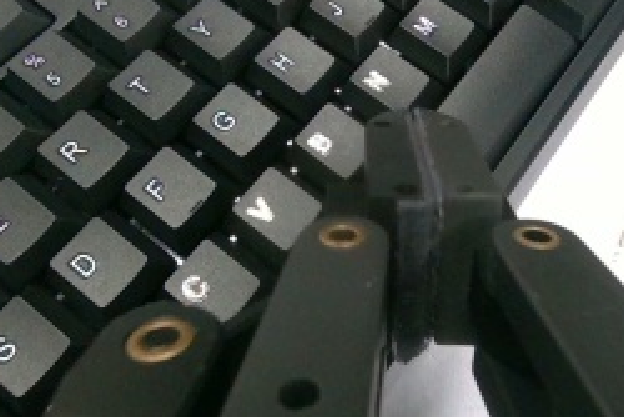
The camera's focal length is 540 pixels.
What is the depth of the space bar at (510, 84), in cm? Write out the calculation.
True span: about 1.6 cm
Edge pixels: (478, 60), (535, 103)
Span in pixels = sqrt((535 - 478)^2 + (103 - 60)^2) = 71 px
Depth = focal length * true span / span in pixels = 540 * 1.6 / 71 = 12.2 cm
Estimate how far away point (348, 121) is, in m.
0.114
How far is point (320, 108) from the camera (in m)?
0.120
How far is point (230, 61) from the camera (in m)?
0.118
